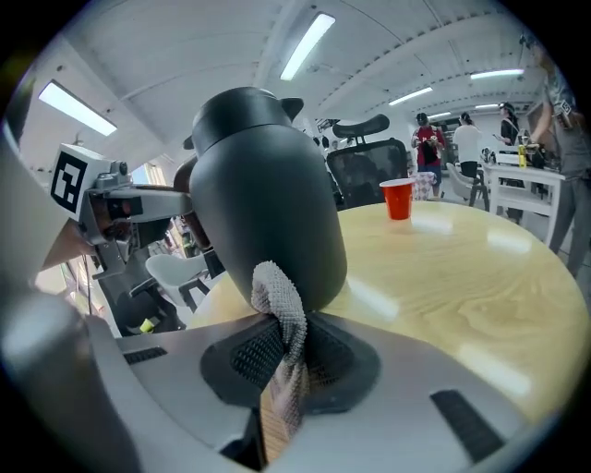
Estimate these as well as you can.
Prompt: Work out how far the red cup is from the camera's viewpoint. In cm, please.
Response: About 23 centimetres

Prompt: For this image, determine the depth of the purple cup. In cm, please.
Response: I can't answer that: there isn't a purple cup in the photo.

